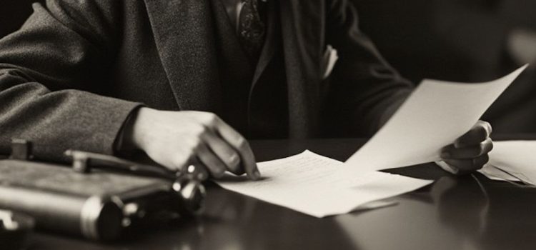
what is distance of the sheet of paper at x=319, y=185 to the camera
In feet, please. Reply in plain English.
The distance between the lens and the sheet of paper at x=319, y=185 is 4.3 feet.
What is the longest dimension of the sheet of paper at x=319, y=185? In feet, please. Reply in plain English.
In real life, the sheet of paper at x=319, y=185 is about 0.8 feet long.
